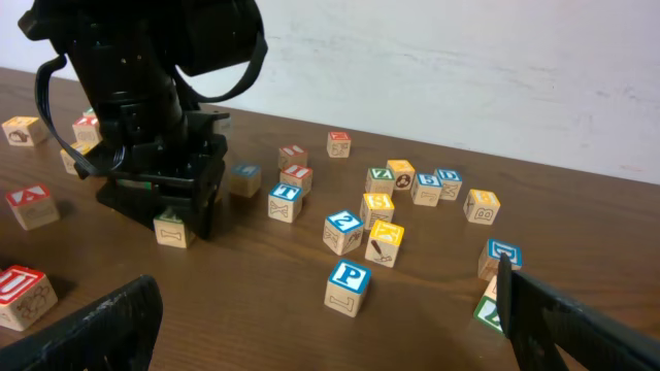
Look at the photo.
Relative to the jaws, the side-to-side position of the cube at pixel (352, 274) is two centimetres to the right.
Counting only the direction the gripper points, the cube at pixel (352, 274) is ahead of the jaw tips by fifteen centimetres.
